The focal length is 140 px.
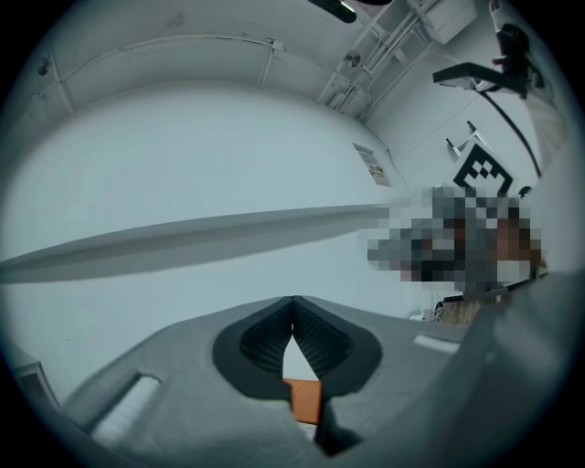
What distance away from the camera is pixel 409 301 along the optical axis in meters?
1.051

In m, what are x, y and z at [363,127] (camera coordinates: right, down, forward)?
(1.047, -1.567, 1.624)

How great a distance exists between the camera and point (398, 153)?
4.711ft

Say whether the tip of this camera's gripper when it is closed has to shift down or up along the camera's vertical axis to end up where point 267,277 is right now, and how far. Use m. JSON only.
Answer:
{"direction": "down", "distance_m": 0.162}

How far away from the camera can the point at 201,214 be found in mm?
460

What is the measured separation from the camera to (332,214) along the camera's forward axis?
905 millimetres

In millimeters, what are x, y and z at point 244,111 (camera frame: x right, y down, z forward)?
(-337, -851, 748)

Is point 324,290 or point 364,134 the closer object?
point 324,290

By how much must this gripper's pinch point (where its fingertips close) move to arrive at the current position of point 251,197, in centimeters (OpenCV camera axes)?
(-18.2, -20.2, 45.3)

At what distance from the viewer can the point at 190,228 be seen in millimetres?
509

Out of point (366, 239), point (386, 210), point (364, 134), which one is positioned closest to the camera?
point (366, 239)

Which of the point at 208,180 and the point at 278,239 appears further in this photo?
the point at 278,239

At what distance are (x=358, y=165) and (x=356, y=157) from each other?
0.395ft

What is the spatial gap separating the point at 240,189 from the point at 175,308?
1.935 feet

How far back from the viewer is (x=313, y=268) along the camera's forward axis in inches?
29.61

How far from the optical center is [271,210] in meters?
0.580

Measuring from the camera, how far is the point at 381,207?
1.178m

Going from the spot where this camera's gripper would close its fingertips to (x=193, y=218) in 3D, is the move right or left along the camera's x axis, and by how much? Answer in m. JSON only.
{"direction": "left", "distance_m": 0.374}

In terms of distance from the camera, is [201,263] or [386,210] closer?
[201,263]

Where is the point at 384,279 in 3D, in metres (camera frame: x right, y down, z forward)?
(0.736, 0.375, 0.962)

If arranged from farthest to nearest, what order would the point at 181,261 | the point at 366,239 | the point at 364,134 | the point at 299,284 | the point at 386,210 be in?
the point at 364,134 > the point at 386,210 > the point at 366,239 > the point at 299,284 > the point at 181,261

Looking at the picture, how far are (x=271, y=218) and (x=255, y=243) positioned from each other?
0.148 m

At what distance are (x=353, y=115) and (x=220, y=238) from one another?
2399mm

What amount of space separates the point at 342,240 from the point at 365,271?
286 mm

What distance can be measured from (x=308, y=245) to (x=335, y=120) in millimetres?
1498

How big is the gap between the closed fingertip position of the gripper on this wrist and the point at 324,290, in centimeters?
70.6

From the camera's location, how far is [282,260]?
2.284ft
